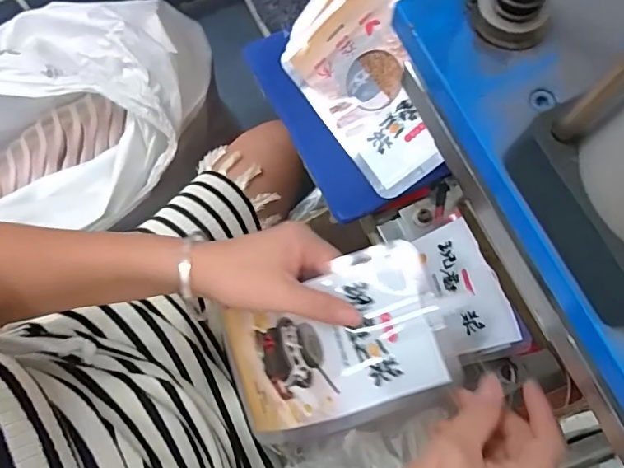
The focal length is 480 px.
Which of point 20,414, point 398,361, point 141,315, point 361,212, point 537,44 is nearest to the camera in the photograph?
point 537,44

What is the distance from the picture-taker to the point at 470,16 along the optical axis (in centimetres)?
20.5

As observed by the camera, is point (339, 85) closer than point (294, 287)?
No

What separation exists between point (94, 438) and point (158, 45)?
51.7 cm

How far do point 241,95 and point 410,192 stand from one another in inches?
36.54

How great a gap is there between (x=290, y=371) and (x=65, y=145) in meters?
0.609

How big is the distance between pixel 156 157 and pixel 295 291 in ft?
1.444

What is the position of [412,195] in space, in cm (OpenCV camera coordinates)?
(8.7, -3.3, 42.2)

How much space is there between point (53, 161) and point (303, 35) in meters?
0.508

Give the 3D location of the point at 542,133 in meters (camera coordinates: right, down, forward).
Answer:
(0.077, -0.033, 0.161)

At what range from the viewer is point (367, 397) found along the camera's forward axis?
325 mm

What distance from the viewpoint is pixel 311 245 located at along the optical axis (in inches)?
12.90

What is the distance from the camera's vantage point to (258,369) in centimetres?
35.7

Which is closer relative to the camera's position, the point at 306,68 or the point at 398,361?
the point at 398,361

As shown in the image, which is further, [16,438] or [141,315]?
[141,315]

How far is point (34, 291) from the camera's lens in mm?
329

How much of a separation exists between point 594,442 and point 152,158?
0.595 meters

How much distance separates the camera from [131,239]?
0.341 metres

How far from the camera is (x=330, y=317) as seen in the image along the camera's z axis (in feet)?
1.056

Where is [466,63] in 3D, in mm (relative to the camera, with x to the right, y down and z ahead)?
(64, -71, 201)

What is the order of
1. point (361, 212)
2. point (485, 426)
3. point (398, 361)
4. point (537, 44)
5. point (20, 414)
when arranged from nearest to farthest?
1. point (537, 44)
2. point (20, 414)
3. point (485, 426)
4. point (398, 361)
5. point (361, 212)

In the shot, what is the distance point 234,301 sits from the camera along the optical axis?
321 millimetres

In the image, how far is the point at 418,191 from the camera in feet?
1.384
